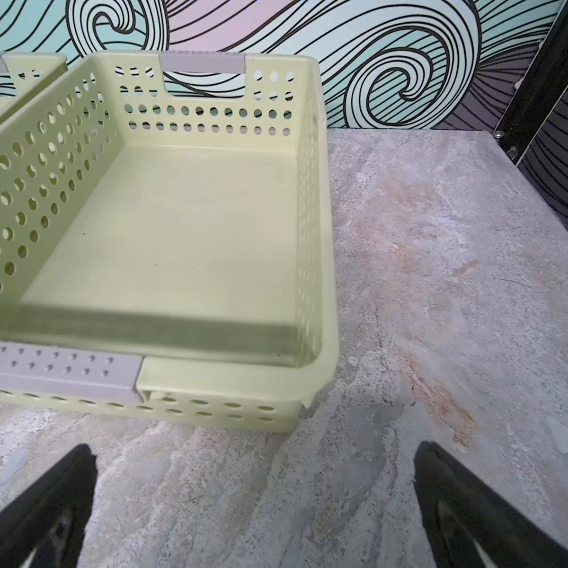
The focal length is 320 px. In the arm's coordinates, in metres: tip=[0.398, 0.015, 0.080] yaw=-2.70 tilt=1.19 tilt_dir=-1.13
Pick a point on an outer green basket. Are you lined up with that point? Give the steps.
Outer green basket: at (106, 269)
Spot straight below the gripper: (249, 507)
Gap right in the picture ≈ -0.105 m
Gap up in the picture ≈ 0.139 m
Picture right, in the arm's axes = (cos(yaw), sin(yaw)) = (cos(-2.70), sin(-2.70)) = (-0.904, -0.427)
Picture up, in the arm's axes = (-sin(yaw), cos(yaw)) = (0.427, -0.904)
Move = gap right * picture right + gap up * picture up = -0.105 * (-0.904, -0.427) + 0.139 * (0.427, -0.904) = (0.154, -0.081) m
Target = tip + move = (0.398, 0.015) + (0.154, -0.081) = (0.552, -0.066) m
Distance to move = sqrt(0.154^2 + (-0.081)^2) = 0.174 m
Lined up (within 0.02 m)? 0.174 >= 0.02, so no
